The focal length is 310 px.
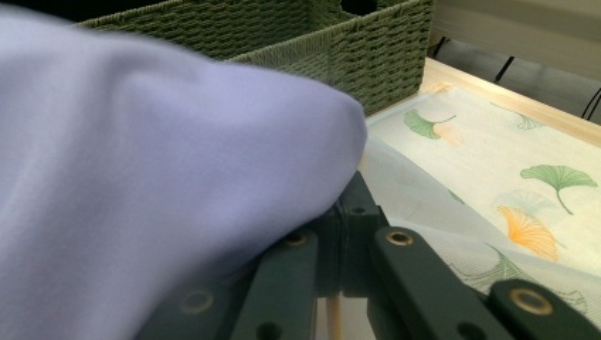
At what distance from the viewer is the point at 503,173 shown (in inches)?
11.58

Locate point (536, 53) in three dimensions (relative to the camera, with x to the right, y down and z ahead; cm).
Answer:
(92.2, -45.5, 119.2)

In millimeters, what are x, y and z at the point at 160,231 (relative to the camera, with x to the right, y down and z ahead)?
(-30, 14, 67)

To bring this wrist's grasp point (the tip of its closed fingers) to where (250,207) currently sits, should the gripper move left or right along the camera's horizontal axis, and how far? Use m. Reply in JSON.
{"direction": "left", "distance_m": 0.020}

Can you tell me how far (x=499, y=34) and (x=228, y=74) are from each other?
5.030 ft

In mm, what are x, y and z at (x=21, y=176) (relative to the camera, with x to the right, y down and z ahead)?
(-59, 1, 64)

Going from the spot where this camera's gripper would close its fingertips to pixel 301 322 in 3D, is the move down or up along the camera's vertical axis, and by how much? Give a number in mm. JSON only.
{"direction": "down", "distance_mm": 17}

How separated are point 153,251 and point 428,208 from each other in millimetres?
253

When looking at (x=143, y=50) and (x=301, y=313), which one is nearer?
(x=301, y=313)

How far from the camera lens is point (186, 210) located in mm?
69

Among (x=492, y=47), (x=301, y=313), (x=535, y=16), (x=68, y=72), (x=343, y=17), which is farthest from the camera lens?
(x=492, y=47)

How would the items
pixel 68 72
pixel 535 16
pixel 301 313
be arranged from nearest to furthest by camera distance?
pixel 301 313
pixel 68 72
pixel 535 16

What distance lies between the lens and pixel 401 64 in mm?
363

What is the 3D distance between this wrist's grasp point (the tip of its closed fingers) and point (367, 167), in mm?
210

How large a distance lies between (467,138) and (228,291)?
0.34 metres

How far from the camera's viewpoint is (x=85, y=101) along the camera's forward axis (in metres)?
0.07

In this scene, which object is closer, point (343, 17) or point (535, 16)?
point (343, 17)

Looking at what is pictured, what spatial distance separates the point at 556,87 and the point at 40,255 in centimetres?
193.0

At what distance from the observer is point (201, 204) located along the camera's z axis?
0.229 feet

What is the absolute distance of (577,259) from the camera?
0.23 meters

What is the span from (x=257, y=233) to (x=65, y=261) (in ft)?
0.13

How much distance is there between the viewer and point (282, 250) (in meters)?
0.07

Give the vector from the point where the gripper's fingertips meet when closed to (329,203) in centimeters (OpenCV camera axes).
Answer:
(-0.1, 0.2, -3.1)

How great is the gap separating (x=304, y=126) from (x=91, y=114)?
5.0 centimetres

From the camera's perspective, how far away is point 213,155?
0.07 meters

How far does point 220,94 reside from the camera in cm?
8.2

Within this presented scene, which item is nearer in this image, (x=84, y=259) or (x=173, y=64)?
(x=84, y=259)
